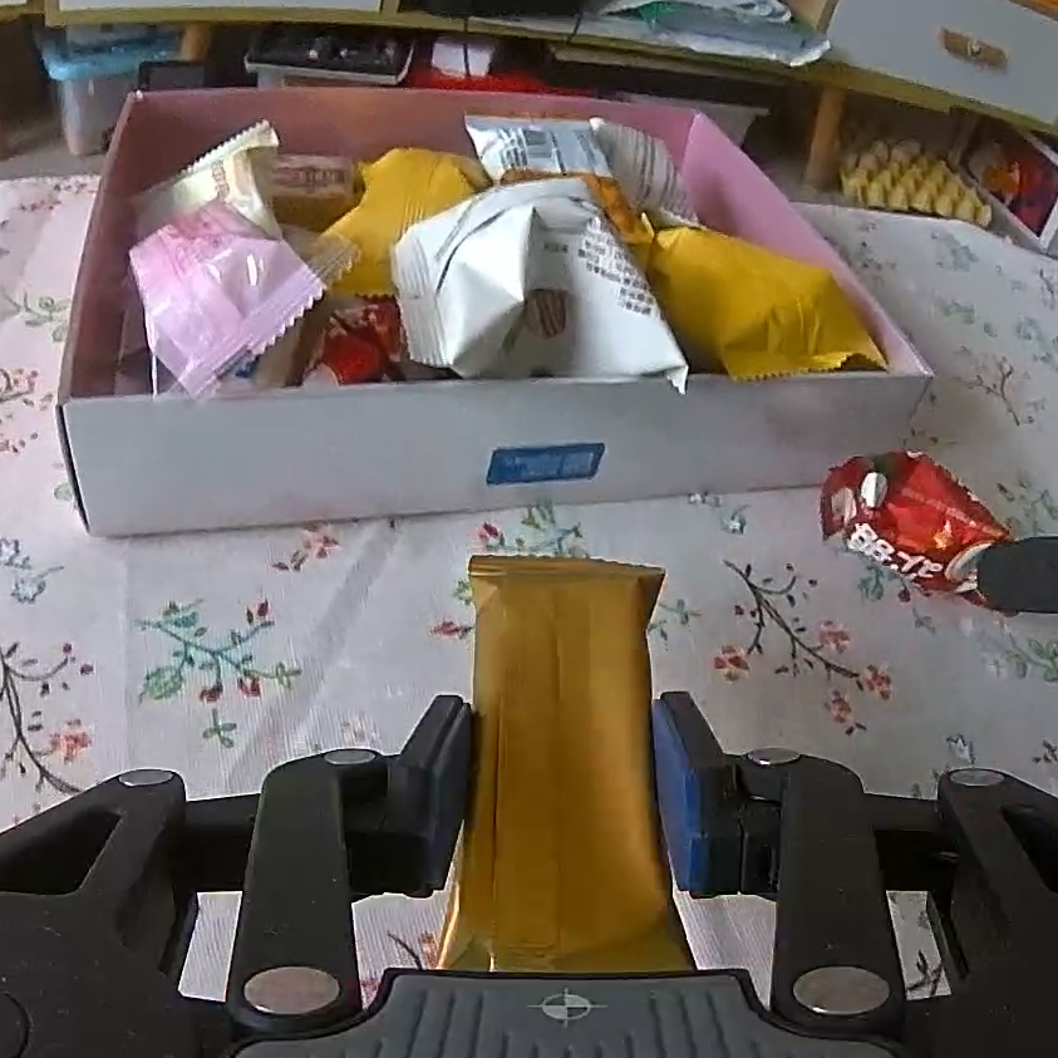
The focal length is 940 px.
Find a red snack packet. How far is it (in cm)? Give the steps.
Position in the image: (914, 523)
Opposite edges: (888, 569), (943, 468)
Size in the image = √((943 − 888)² + (569 − 468)²) = 115 px
Real size ≈ 3.1 cm
Depth = focal length × real size / size in the image = 940 × 3.1 / 115 = 25.3 cm
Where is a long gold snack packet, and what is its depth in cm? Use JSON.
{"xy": [560, 731], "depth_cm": 14.7}
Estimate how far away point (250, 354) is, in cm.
19.9
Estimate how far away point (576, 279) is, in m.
0.235
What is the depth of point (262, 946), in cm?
6.5
